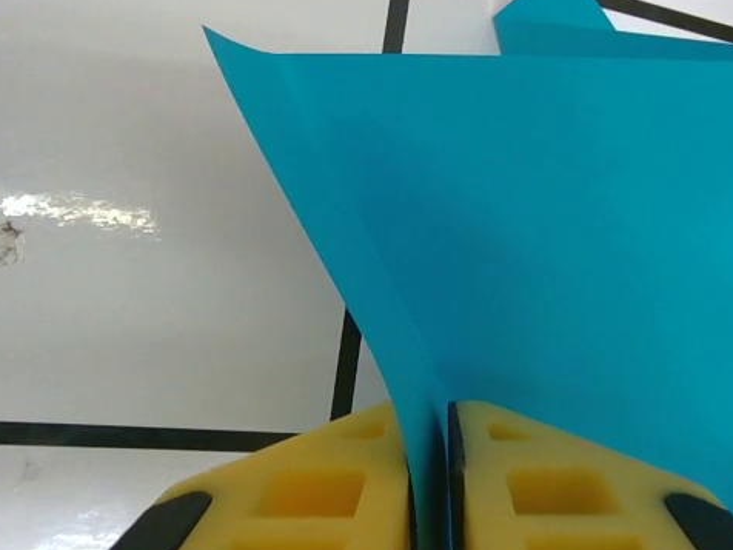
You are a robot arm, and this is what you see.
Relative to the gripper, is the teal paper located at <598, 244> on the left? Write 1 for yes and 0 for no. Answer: 0
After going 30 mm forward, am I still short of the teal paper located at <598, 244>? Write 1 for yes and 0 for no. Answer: 1
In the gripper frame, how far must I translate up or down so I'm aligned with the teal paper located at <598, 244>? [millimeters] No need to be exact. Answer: To line the gripper up with the teal paper located at <598, 244> in its own frame, it must move 7 mm up.
